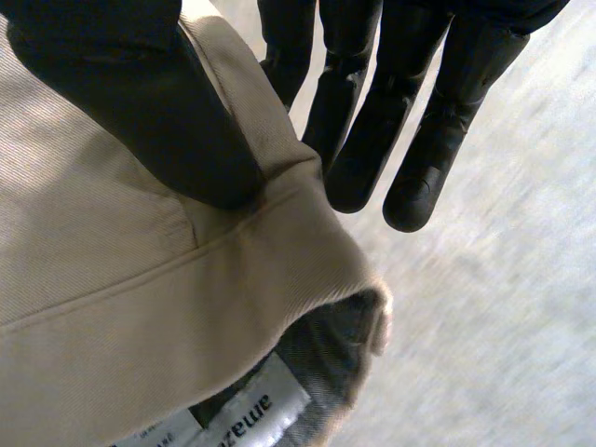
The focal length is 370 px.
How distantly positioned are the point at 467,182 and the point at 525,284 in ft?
0.666

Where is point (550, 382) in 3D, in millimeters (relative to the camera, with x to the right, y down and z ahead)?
(421, 266, 597)

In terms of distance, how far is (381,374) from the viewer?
667 mm

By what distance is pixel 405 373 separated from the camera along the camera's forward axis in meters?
0.657

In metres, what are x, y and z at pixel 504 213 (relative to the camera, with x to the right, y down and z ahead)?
(0.376, -0.012, 0.654)

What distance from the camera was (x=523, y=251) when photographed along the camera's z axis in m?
0.636

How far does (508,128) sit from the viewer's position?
67.2 cm

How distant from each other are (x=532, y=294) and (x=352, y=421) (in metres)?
0.387

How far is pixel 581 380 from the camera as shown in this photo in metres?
0.587

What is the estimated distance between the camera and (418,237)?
0.687 meters

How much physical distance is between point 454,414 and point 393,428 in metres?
0.109

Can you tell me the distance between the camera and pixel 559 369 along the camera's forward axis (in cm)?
59.6

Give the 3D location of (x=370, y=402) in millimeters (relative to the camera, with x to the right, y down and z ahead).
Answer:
(138, 332, 665)

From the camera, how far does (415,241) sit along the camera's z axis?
0.687 metres

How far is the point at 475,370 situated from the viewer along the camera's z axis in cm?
62.9

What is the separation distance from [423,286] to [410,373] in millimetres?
158

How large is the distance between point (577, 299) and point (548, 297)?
0.042 metres

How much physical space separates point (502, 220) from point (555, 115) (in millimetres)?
212
